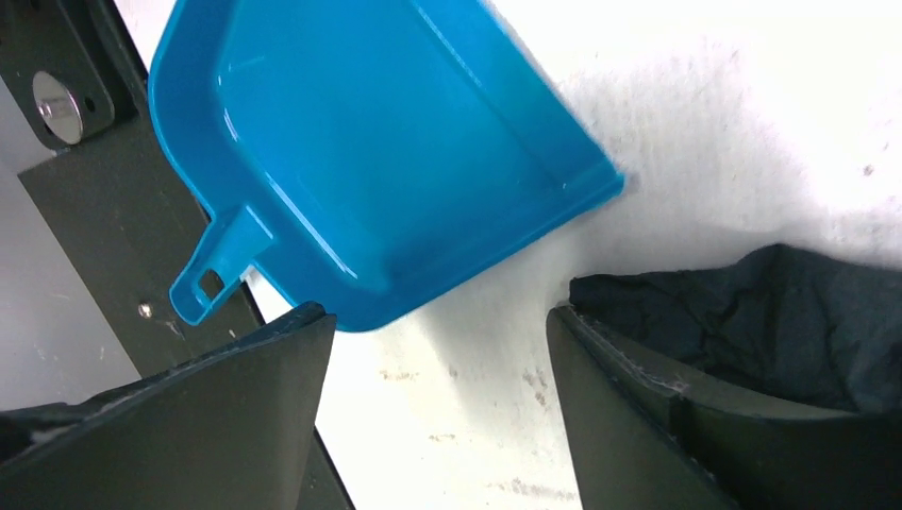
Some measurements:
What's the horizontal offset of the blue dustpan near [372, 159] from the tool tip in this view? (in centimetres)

left: 2.2 cm

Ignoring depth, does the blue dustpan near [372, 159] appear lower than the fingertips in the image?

no

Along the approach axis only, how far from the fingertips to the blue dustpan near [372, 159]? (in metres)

0.040 m

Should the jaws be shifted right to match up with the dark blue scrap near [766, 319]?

yes

